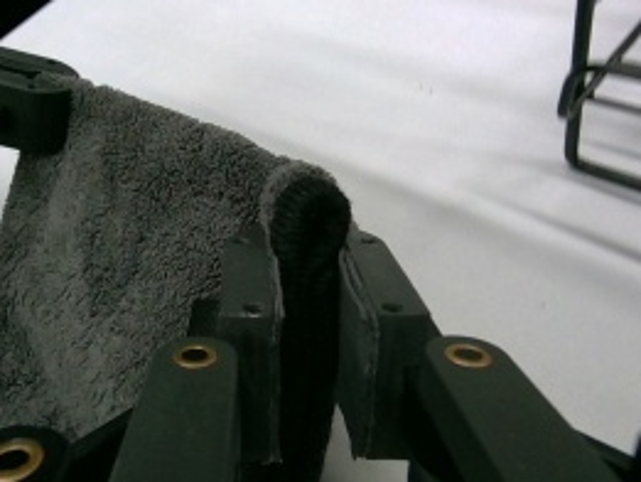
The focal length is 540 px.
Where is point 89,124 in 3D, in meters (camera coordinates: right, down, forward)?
(-0.073, -0.037, 0.160)

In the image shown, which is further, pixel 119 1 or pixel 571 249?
pixel 119 1

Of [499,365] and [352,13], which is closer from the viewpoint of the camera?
[499,365]

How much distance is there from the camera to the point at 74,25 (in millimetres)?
404

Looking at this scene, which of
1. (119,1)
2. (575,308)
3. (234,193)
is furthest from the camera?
(119,1)

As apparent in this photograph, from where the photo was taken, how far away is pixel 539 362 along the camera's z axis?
167mm

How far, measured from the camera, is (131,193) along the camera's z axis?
143 mm

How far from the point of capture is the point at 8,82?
153mm

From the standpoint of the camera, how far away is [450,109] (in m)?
0.239

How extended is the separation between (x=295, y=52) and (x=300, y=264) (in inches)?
9.17

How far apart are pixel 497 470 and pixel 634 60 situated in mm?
226

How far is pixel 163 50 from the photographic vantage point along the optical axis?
340 millimetres

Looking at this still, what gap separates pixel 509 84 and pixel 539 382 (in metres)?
0.132

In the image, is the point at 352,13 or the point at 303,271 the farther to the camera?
the point at 352,13

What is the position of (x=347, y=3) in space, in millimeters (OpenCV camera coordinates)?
(15, -138, 312)

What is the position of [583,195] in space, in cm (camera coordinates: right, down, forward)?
(9.0, -1.6, 19.8)

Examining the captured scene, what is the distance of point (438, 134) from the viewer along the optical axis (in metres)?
0.232

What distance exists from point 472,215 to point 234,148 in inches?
4.50

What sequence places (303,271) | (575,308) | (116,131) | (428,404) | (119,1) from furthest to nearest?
(119,1) → (575,308) → (116,131) → (303,271) → (428,404)

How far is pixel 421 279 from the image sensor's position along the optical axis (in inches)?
7.60

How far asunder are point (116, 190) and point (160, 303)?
4.3 centimetres

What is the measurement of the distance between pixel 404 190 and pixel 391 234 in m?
0.022

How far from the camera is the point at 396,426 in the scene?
8.0 centimetres
